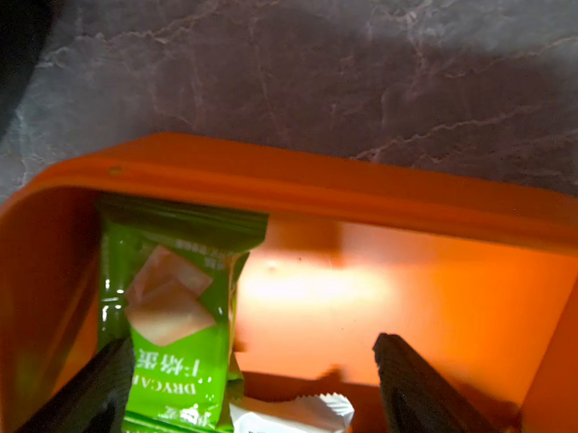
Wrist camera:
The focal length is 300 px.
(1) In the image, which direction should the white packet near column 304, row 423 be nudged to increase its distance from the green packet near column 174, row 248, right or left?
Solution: right
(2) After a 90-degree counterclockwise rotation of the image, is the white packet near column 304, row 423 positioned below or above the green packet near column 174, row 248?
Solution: above
